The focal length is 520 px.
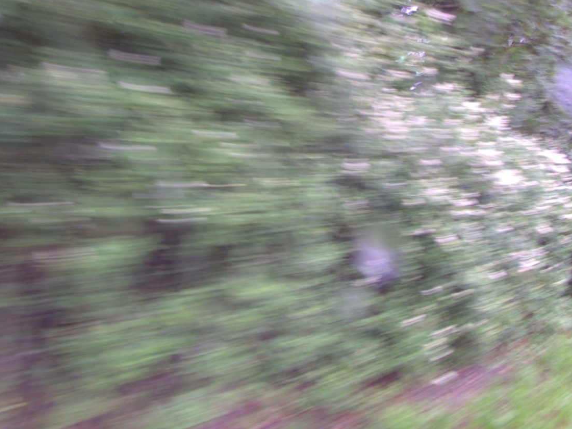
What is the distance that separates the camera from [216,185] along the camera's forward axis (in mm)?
2624

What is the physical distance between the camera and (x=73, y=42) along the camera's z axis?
7.77 feet

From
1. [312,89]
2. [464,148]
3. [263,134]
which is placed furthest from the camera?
[464,148]

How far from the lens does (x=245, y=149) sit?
2626 millimetres

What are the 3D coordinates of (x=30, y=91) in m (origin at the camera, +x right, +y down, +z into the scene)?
(-1.01, -0.47, 2.10)

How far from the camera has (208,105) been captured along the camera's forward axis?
2717 mm

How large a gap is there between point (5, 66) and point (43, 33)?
0.75 ft

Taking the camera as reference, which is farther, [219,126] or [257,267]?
[257,267]

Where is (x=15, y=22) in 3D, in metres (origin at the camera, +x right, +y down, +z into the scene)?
(-1.10, -0.76, 2.17)

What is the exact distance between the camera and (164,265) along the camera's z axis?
3.08 metres

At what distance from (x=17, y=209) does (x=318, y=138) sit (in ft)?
6.59

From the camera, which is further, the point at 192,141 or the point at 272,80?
the point at 272,80

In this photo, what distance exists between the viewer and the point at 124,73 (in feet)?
8.34

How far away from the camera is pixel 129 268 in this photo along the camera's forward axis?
266 cm

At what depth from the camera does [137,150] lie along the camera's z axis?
234 centimetres

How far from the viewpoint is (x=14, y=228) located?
2100mm

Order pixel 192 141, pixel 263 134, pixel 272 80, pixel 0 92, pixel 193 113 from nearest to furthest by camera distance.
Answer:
pixel 0 92 → pixel 192 141 → pixel 193 113 → pixel 263 134 → pixel 272 80

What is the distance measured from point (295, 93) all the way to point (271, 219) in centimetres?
85

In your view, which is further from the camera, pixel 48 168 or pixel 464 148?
pixel 464 148

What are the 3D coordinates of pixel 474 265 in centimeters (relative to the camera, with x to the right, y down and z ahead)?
(131, 34, 353)

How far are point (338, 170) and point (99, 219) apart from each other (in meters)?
1.78

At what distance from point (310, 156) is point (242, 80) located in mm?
803

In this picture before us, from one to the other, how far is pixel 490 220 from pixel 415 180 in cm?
62
